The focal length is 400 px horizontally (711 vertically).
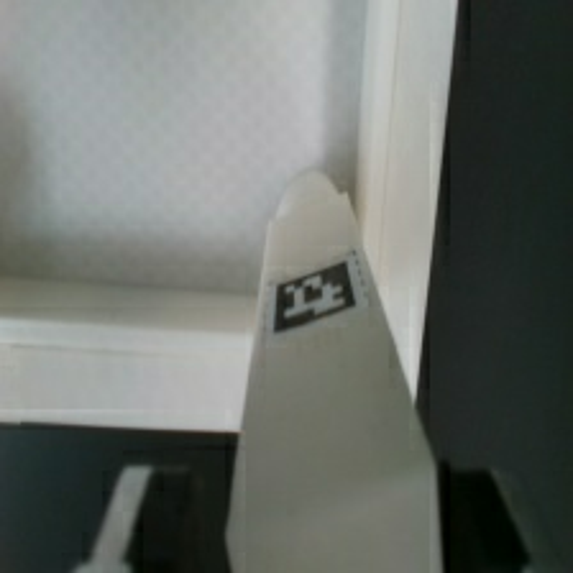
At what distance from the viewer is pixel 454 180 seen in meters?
0.184

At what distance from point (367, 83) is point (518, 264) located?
92mm

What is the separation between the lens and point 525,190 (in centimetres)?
18.6

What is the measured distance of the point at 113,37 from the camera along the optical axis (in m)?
0.168

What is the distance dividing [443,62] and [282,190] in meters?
0.072

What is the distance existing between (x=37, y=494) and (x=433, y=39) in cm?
22.8

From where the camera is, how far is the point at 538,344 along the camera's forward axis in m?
0.202

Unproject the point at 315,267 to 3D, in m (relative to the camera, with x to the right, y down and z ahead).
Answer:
(0.007, -0.002, 0.119)

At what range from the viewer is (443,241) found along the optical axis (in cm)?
19.0

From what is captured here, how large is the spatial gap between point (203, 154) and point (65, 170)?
0.061 m

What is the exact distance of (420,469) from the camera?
60mm

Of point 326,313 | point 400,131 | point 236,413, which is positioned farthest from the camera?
point 236,413

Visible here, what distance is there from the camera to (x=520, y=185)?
0.185 metres

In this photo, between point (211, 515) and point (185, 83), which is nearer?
point (185, 83)

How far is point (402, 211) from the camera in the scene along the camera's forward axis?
0.159 meters

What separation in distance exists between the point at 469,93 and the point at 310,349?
4.98 inches

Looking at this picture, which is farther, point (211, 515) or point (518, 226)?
point (211, 515)

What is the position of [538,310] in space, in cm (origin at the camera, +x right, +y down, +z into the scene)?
(12.1, 0.8, 19.8)

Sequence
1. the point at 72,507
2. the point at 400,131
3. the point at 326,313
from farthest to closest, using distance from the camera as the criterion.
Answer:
the point at 72,507
the point at 400,131
the point at 326,313

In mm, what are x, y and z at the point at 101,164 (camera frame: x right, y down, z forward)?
(-84, -29, 179)

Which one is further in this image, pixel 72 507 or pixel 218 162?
pixel 72 507

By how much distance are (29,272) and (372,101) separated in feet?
0.526

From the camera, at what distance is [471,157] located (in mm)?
182
